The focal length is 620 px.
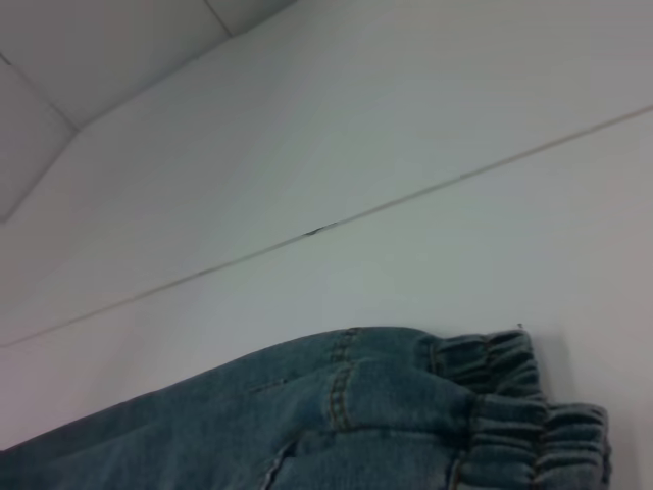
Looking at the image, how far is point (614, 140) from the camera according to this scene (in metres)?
0.34

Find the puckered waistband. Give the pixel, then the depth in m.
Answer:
(509, 409), 0.231 m

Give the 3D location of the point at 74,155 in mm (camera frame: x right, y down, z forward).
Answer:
(-445, -157, 1078)

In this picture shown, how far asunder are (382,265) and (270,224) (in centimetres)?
14.9

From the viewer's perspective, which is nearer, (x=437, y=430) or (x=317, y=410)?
(x=437, y=430)

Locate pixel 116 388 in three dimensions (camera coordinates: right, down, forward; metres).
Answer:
(-0.159, 0.105, 0.460)

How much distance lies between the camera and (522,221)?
0.33 metres

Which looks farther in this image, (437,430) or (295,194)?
(295,194)

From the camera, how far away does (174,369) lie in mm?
433

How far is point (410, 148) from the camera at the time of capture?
17.80 inches

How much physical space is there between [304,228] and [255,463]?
0.20 meters

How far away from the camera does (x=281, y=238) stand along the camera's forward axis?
0.47 m

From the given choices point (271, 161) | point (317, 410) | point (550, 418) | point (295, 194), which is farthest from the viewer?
point (271, 161)

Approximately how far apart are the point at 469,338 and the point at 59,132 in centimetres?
107.4

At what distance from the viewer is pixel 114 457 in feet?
1.28

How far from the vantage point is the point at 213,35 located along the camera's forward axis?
1019 mm

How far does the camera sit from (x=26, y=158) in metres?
1.08

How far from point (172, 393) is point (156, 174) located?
424 mm
